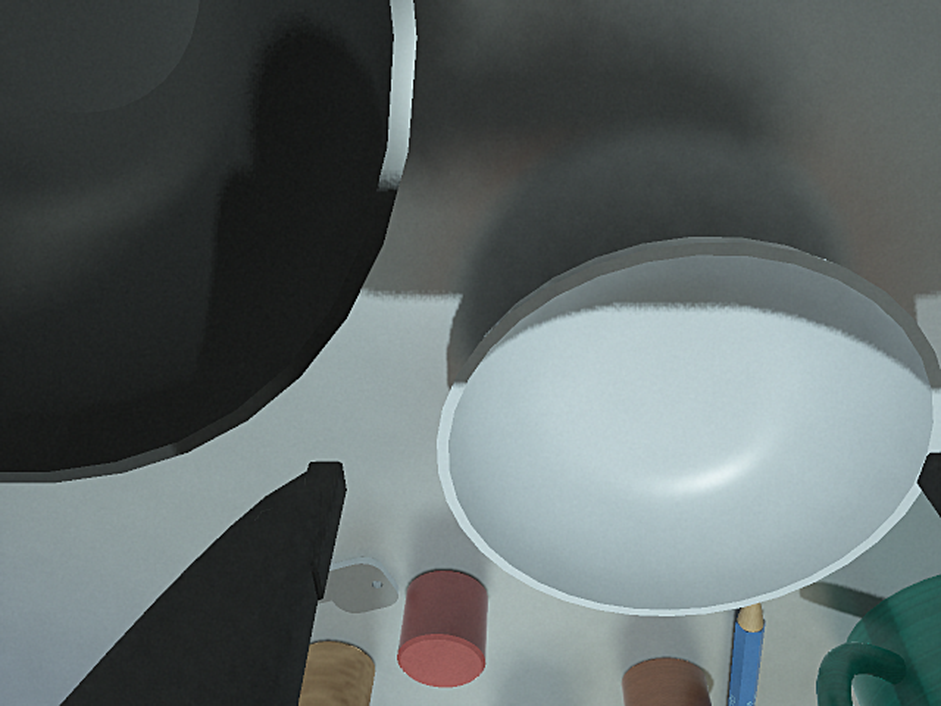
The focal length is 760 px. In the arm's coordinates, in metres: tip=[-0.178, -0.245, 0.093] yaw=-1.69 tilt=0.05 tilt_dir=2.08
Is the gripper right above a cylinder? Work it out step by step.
Cylinder: pixel (444, 630)
Going straight down, the gripper lands at: (600, 297)
Gap right in the image ≈ -0.045 m
Gap up in the image ≈ -0.116 m
Image right, in the arm's axes = (cos(yaw), sin(yaw)) = (cos(-1.69), sin(-1.69)) = (-0.119, -0.993)
Image up, in the arm's axes = (-sin(yaw), cos(yaw)) = (0.993, -0.119)
Move = gap right × image right + gap up × image up = -0.045 × (-0.119, -0.993) + (-0.116) × (0.993, -0.119) = (-0.110, 0.058) m
Goal = tip + move = (-0.178, -0.245) + (-0.110, 0.058) = (-0.288, -0.187) m
Length of the move = √((-0.110)² + 0.058²) = 0.124 m
Lined up (within 0.02 m)? 0.124 ≥ 0.02, so no
